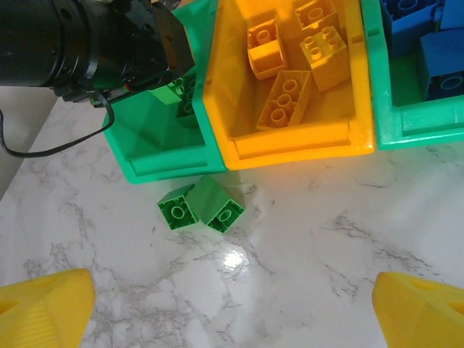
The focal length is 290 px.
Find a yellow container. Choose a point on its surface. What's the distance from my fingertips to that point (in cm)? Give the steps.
Where the fingertips would meet: pixel (233, 286), depth: about 9.3 cm
Yellow container: pixel (336, 127), depth: about 20.5 cm
Ahead = object depth - fingertip depth = 20.5 - 9.3 = 11.2 cm
Right of the fingertips: about 7.4 cm
Down from the fingertips: about -7.1 cm
Total distance = sqrt(ahead^2 + right^2 + down^2) = sqrt(11.2^2 + 7.4^2 + (-7.1)^2) = 15.2 cm
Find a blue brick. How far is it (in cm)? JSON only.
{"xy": [440, 61], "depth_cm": 19.8}
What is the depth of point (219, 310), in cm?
23.8
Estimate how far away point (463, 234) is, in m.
0.184
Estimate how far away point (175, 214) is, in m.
0.277
